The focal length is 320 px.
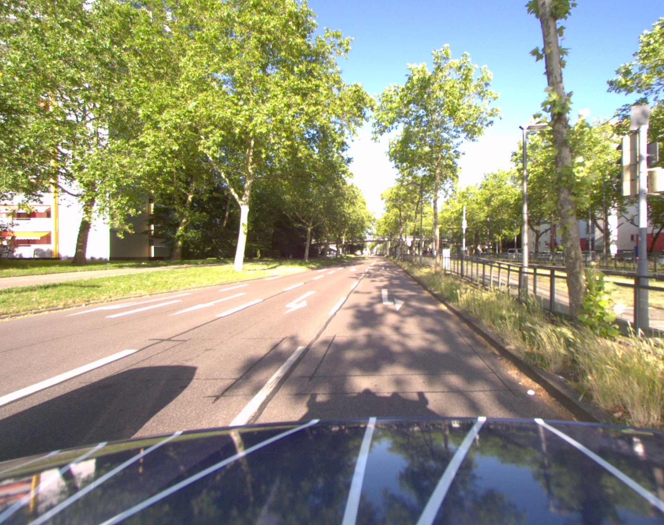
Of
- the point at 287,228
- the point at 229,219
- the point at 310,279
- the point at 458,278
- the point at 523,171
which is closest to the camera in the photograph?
the point at 523,171

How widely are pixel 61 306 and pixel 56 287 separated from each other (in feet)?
10.8

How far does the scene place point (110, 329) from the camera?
8.72 m

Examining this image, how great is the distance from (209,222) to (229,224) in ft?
14.2

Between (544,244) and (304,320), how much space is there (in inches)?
3070

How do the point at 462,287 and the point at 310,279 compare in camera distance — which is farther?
the point at 310,279

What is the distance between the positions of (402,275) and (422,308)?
1232 cm

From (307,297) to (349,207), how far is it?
4009 cm

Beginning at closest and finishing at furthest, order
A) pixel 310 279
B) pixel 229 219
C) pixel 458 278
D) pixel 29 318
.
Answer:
pixel 29 318, pixel 458 278, pixel 310 279, pixel 229 219

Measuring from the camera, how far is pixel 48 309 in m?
10.9

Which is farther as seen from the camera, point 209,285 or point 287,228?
point 287,228

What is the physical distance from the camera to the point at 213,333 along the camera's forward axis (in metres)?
7.71

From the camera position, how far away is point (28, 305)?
1121 cm

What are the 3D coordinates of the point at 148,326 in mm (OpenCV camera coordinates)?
(-4536, 1590, 8840)

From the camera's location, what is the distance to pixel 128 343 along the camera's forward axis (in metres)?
7.22

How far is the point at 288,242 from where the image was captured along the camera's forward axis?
56.1 metres

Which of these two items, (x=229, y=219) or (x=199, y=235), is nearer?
(x=199, y=235)

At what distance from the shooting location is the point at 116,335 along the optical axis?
315 inches

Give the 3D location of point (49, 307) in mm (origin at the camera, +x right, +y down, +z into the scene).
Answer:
(-8533, 1369, 11139)

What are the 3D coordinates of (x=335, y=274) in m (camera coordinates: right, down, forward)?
(0.39, 0.93, 25.38)

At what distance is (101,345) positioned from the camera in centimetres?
715

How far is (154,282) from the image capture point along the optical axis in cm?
1669

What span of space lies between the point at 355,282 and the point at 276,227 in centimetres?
3368
